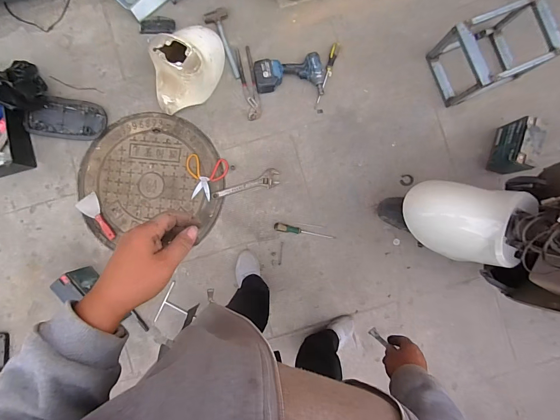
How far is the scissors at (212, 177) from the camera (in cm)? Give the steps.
Edge pixels: (192, 153), (192, 199)
True size across the view ≈ 18.7 cm
Apparent size = 199 − 153 = 46 px
Focal length ≈ 320 px
Distance from the camera = focal length × true size / apparent size = 320 × 18.7 / 46 = 130.1 cm
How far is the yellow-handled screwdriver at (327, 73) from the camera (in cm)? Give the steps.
Edge pixels: (337, 42), (316, 110)
True size across the view ≈ 28.8 cm
Apparent size = √((337 − 316)² + (110 − 42)²) = 71 px
Distance from the camera = focal length × true size / apparent size = 320 × 28.8 / 71 = 129.8 cm
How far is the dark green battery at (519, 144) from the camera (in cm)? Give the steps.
Edge pixels: (492, 145), (543, 144)
True size across the view ≈ 20.5 cm
Apparent size = √((543 − 492)² + (145 − 144)²) = 51 px
Distance from the camera = focal length × true size / apparent size = 320 × 20.5 / 51 = 128.6 cm
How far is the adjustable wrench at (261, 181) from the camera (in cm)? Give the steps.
Edge pixels: (213, 198), (277, 170)
True size across the view ≈ 28.5 cm
Apparent size = √((277 − 213)² + (198 − 170)²) = 70 px
Distance from the camera = focal length × true size / apparent size = 320 × 28.5 / 70 = 130.3 cm
